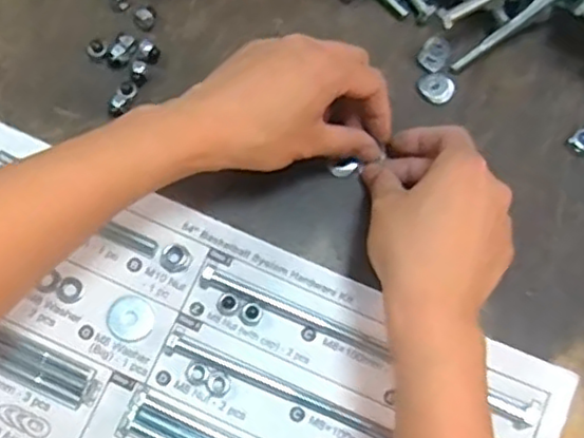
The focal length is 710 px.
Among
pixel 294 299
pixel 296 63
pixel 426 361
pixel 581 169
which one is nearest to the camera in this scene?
pixel 426 361

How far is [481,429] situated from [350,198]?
17.4 centimetres

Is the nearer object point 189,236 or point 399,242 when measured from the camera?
point 399,242

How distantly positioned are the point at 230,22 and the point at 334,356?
23.9 cm

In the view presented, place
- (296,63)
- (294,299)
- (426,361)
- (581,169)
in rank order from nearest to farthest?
(426,361)
(296,63)
(294,299)
(581,169)

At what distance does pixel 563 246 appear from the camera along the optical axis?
469 millimetres

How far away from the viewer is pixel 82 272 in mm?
434

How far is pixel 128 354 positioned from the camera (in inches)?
16.60

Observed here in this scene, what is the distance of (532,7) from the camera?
0.480 m

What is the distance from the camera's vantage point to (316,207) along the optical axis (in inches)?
18.21

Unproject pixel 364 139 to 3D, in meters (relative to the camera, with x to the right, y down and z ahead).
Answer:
(0.044, -0.048, 0.448)

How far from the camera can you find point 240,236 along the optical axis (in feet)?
1.473

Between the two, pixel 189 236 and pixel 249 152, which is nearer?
pixel 249 152

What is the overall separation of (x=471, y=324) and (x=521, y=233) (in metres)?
0.129

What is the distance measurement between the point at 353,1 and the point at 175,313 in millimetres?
250

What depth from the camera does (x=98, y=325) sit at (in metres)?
0.425

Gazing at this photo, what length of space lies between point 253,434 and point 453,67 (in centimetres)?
27.8

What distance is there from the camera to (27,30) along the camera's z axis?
49.2cm

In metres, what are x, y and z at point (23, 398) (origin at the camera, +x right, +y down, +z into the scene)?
(-0.161, 0.107, 0.408)

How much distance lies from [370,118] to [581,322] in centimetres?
18.4

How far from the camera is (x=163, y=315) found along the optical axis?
43.1 centimetres

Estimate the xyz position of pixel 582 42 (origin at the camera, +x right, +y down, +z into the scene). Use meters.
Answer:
(0.198, -0.119, 0.512)

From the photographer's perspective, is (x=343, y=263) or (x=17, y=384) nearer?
(x=17, y=384)
